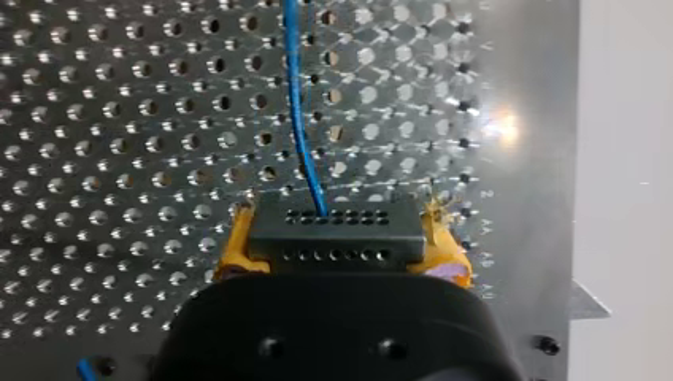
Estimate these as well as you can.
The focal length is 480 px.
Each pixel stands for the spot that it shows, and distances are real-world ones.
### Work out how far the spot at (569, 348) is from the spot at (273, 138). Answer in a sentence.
They're about 0.227 m apart.

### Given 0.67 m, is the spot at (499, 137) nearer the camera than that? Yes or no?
yes

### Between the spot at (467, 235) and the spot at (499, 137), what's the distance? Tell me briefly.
Close to 0.061 m.

